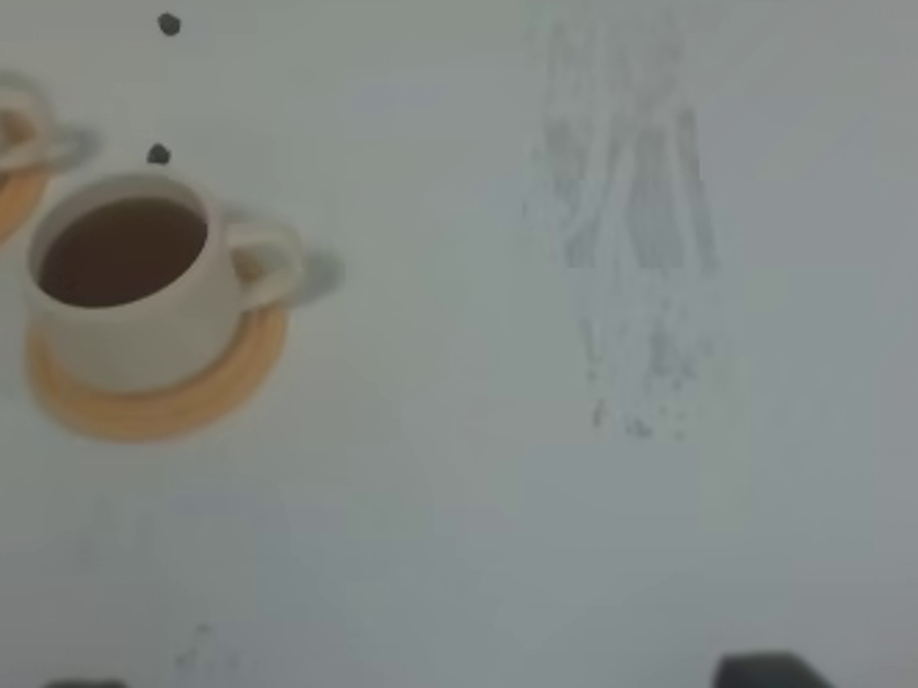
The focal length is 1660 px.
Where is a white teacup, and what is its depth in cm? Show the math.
Position in the image: (153, 341)
Edges: (81, 188), (222, 350)
Span in pixels = √((222 − 81)² + (350 − 188)²) = 215 px
True span ≈ 6.1 cm
Distance = focal length × true span ÷ span in pixels = 1660 × 6.1 ÷ 215 = 47.1 cm
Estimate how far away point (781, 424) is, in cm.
42.3
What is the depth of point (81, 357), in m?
0.44
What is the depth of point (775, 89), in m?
0.50
